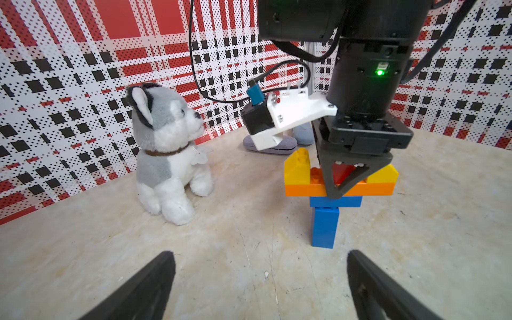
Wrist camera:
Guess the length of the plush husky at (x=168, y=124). Around 232 mm
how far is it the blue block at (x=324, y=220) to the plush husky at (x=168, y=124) Around 275 mm
